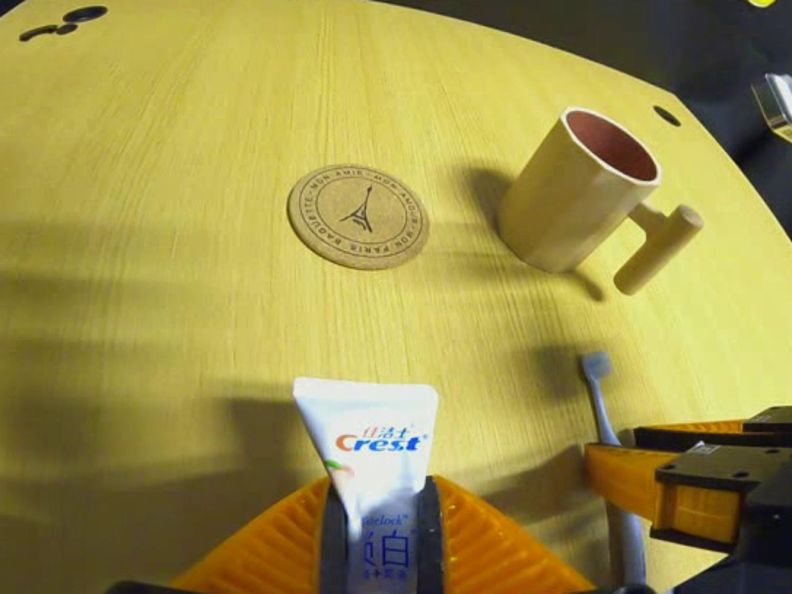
With only the camera's flash lighting them and equally reflective surfaces, which should I tell someone will look brighter, the beige cup or the white toothpaste tube?
(a) the white toothpaste tube
(b) the beige cup
=> a
To widen the gap between the beige cup and the white toothpaste tube, which way in the picture should the beige cup be slid, right or left?
(a) left
(b) right
=> b
To swap the white toothpaste tube and the beige cup, which way should someone at the camera slide the white toothpaste tube, left or right?
(a) left
(b) right
=> b
Making a collage where they overlap and the real depth order is kept, which of the beige cup or the white toothpaste tube goes behind?
(a) the white toothpaste tube
(b) the beige cup
=> b
